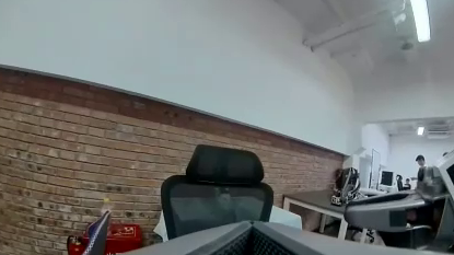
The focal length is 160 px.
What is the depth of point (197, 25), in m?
1.083
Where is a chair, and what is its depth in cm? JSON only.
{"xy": [217, 192], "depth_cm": 68.9}
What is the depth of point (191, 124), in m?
1.223
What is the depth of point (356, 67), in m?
2.657
